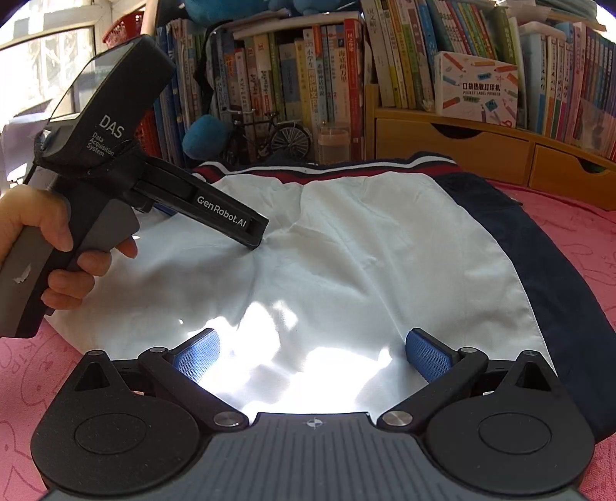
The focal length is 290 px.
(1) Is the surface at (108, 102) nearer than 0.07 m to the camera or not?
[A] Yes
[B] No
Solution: [B] No
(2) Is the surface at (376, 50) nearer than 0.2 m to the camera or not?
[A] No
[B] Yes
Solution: [A] No
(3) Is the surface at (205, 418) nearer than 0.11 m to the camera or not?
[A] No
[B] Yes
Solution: [B] Yes
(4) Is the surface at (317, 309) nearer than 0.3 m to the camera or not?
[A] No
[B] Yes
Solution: [B] Yes
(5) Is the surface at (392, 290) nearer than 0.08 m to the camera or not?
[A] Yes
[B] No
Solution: [B] No
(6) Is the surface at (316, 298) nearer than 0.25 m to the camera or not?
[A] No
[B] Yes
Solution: [B] Yes
